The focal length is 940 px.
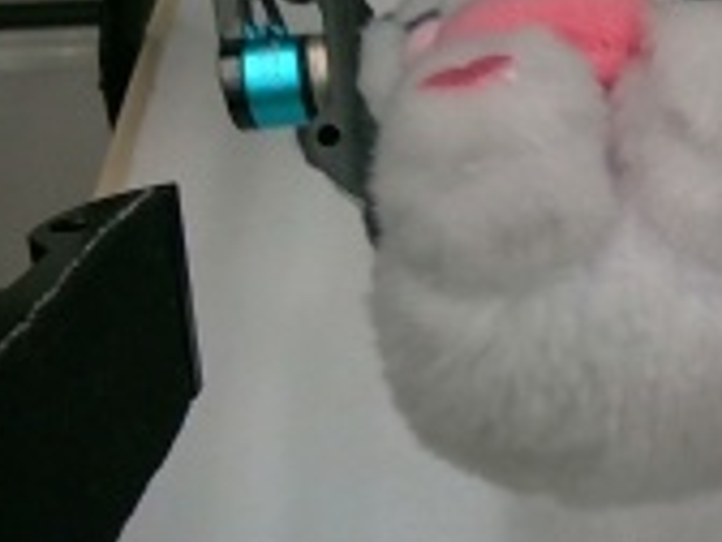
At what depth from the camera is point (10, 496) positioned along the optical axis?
0.07 metres

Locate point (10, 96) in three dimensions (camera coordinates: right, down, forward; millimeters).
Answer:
(-545, -280, 1556)

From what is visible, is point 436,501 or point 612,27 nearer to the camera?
point 612,27

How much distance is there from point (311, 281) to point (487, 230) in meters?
0.24

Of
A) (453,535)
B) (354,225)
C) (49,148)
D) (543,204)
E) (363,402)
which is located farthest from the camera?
(49,148)

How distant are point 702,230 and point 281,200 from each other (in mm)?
274

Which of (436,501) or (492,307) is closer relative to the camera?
(492,307)

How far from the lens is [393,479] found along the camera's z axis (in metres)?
0.27

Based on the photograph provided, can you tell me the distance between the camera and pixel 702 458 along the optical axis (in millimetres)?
88

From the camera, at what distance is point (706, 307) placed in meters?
0.08

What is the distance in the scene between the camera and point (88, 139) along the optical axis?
146.4 centimetres

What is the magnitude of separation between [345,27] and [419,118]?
64mm

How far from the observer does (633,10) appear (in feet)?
0.30

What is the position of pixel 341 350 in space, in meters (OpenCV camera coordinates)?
(-0.005, 0.024, 0.301)

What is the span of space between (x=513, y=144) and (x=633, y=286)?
0.055 feet

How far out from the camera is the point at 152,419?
9.3 cm

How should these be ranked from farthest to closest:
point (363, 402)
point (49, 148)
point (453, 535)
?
1. point (49, 148)
2. point (363, 402)
3. point (453, 535)

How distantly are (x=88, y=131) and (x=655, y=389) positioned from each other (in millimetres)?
1478

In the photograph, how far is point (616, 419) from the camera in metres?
0.09

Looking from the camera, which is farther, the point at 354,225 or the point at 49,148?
the point at 49,148

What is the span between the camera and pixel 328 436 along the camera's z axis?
0.28 meters

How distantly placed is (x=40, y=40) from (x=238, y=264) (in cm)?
146.5

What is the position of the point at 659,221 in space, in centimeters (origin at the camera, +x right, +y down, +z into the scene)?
(2.7, -0.4, 8.2)
